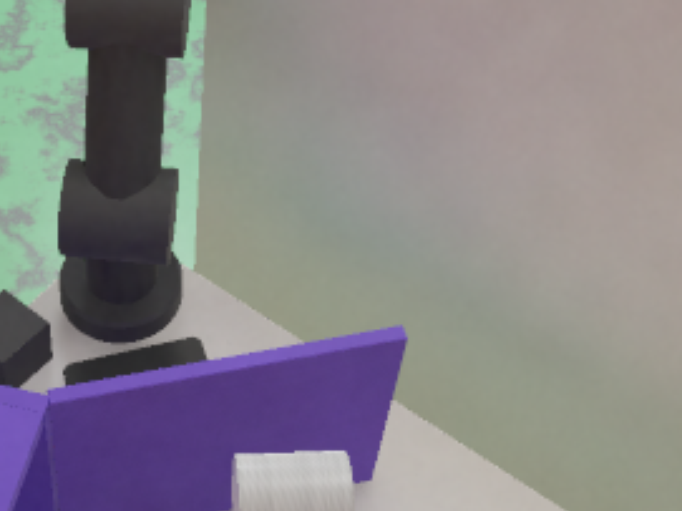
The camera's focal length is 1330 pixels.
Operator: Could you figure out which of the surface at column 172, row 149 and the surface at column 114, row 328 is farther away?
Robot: the surface at column 172, row 149
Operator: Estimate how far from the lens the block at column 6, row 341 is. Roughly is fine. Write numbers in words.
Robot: one hundred twenty-eight centimetres
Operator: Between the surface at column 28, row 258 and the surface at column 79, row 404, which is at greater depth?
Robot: the surface at column 28, row 258
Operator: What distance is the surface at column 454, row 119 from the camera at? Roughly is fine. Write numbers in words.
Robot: one hundred twenty-eight centimetres
